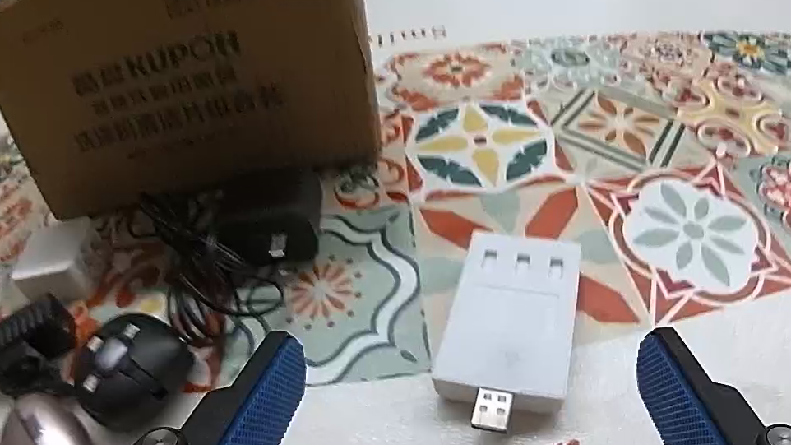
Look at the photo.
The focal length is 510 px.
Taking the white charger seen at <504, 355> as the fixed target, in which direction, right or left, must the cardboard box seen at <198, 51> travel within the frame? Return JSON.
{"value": "right"}

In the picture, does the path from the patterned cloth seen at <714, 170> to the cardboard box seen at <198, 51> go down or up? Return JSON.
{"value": "up"}

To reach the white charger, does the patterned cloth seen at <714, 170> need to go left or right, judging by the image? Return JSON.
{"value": "left"}

